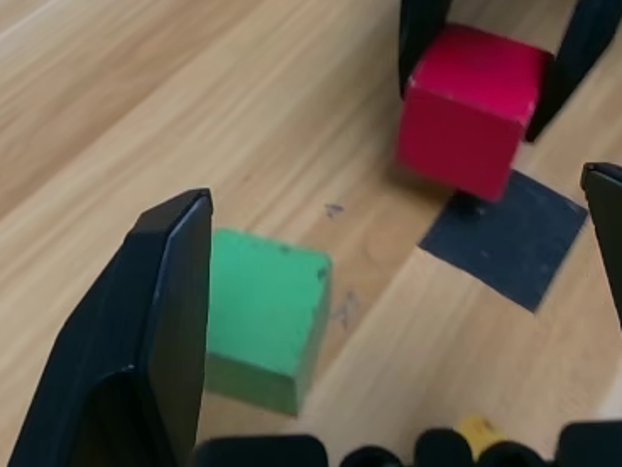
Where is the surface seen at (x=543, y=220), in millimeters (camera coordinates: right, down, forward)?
(90, -5, 259)

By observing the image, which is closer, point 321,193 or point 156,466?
point 156,466

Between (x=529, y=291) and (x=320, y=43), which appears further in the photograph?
(x=320, y=43)

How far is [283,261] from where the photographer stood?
0.21m

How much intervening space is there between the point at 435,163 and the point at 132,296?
170 millimetres

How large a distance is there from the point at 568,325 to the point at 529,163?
0.241 ft

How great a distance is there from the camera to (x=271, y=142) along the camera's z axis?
0.904 feet

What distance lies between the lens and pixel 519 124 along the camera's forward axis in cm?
21.3

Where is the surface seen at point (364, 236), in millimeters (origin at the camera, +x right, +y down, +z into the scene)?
(20, 1, 254)

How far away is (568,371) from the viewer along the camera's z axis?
227mm

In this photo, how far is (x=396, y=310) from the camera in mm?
238

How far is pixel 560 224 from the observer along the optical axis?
10.17 inches

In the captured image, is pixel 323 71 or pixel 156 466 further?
pixel 323 71

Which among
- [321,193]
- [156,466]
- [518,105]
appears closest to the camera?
[156,466]

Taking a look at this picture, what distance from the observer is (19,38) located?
0.30 m

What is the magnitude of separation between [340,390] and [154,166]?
114 millimetres

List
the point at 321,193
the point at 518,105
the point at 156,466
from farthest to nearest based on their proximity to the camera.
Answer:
the point at 321,193 > the point at 518,105 > the point at 156,466

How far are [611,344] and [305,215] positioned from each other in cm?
11.8

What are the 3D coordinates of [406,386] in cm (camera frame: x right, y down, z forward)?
(3.1, 5.0, 22.4)

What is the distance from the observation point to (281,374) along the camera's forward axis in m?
0.19

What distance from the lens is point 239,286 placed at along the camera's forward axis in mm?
203

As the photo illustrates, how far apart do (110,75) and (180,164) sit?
0.06 m

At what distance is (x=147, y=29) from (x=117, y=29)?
14 millimetres
